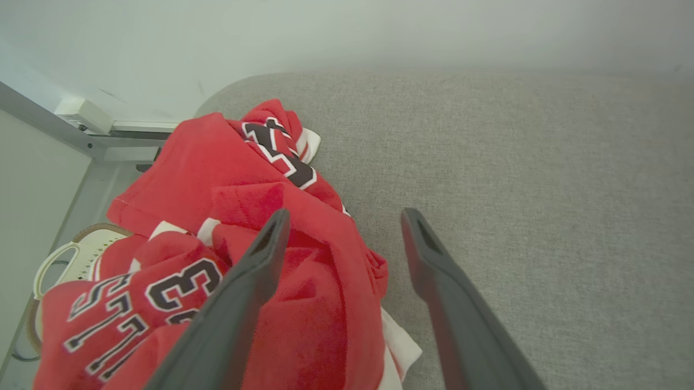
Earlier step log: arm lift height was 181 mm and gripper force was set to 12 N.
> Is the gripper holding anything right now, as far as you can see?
No, its two dark fingers are apart with nothing visibly clamped between them.
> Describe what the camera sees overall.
A crumpled piece of red clothing with white and black lettering lies on the left side of a grey, fabric-like surface. The right side of that surface is clear, and there is a pale wall behind it. Part of a light-coloured object with a curved rim shows at the left edge.
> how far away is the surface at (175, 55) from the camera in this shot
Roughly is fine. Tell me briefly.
About 0.44 m from the camera.
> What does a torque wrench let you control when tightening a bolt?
How much turning force is applied
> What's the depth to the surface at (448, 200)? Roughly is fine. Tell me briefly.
Its depth is about 0.21 m.
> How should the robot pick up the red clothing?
Pinch a raised fold of the cloth and lift slowly so it can unfold without snagging.
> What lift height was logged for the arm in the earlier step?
181 mm
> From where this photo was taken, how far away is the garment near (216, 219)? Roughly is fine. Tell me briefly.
About 0.18 m.
